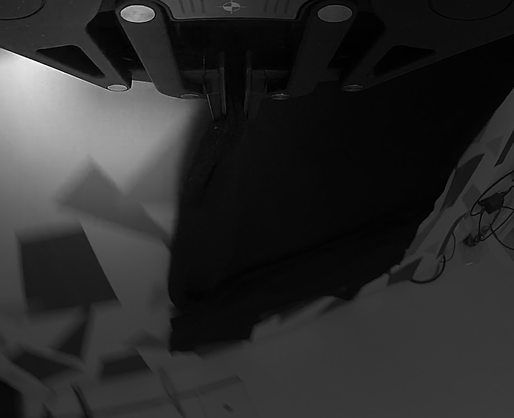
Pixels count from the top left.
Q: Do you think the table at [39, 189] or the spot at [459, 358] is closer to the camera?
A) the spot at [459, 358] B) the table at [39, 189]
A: B
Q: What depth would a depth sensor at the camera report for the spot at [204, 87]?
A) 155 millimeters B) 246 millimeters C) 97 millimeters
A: C
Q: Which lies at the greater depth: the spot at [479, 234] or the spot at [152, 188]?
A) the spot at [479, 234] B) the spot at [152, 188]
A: A
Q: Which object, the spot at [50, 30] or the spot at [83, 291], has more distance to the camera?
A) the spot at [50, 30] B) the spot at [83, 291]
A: B
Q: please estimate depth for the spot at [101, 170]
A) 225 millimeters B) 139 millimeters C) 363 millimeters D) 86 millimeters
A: A
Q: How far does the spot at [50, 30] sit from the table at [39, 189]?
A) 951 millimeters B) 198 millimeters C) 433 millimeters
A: B
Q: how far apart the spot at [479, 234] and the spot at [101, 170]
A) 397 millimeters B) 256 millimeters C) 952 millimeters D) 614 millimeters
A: C
